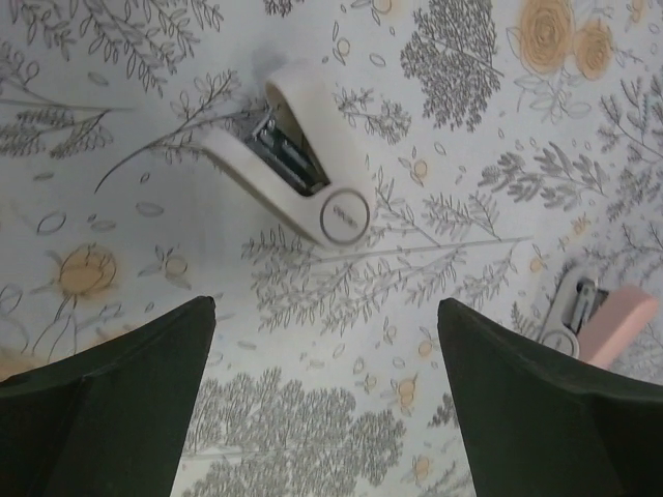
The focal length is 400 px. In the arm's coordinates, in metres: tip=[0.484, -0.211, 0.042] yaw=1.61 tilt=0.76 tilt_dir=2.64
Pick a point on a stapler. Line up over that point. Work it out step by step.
Stapler: at (297, 163)
Where the gripper would land: (293, 280)
Error right in the image ≈ -0.005 m
Error up in the image ≈ 0.051 m
Image right, in the arm's axes = (cos(yaw), sin(yaw)) = (cos(1.61), sin(1.61)) = (-0.039, 0.999)
Image up, in the arm's axes = (-sin(yaw), cos(yaw)) = (-0.999, -0.039)
Move = error right · image right + error up · image up = -0.005 · (-0.039, 0.999) + 0.051 · (-0.999, -0.039) = (-0.051, -0.007) m
New position = tip + move = (0.484, -0.211) + (-0.051, -0.007) = (0.433, -0.218) m
Distance to move = √((-0.051)² + (-0.007)²) = 0.051 m
Lined up to begin with (within 0.02 m)? 0.051 ≥ 0.02, so no
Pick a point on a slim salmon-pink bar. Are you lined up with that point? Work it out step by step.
Slim salmon-pink bar: at (629, 308)
Where the gripper would land: (293, 280)
Error right in the image ≈ 0.181 m
Error up in the image ≈ -0.029 m
Image right, in the arm's axes = (cos(yaw), sin(yaw)) = (cos(1.61), sin(1.61)) = (-0.039, 0.999)
Image up, in the arm's axes = (-sin(yaw), cos(yaw)) = (-0.999, -0.039)
Move = error right · image right + error up · image up = 0.181 · (-0.039, 0.999) + (-0.029) · (-0.999, -0.039) = (0.022, 0.182) m
New position = tip + move = (0.484, -0.211) + (0.022, 0.182) = (0.506, -0.029) m
Distance to move = √(0.022² + 0.182²) = 0.183 m
Lined up (within 0.02 m)? 0.183 ≥ 0.02, so no
